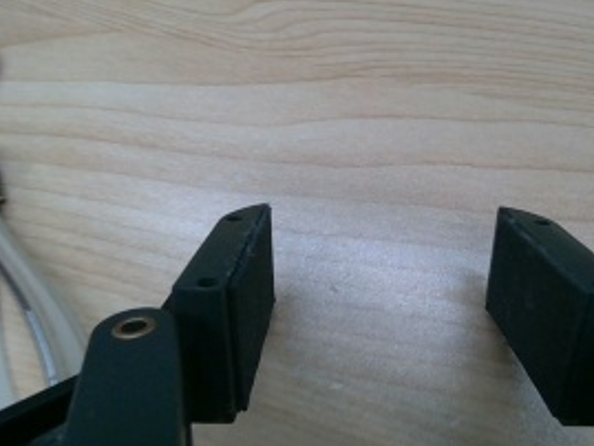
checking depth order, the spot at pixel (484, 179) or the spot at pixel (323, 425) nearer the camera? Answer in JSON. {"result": "spot at pixel (323, 425)"}
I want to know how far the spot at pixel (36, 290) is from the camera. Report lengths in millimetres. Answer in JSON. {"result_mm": 119}
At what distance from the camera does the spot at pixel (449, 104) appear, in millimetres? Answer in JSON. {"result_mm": 137}
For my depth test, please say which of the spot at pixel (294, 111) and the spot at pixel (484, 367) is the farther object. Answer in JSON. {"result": "spot at pixel (294, 111)"}
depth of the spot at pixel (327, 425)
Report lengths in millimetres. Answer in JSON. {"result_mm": 100}
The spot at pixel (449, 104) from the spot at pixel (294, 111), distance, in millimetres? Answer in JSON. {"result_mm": 45}
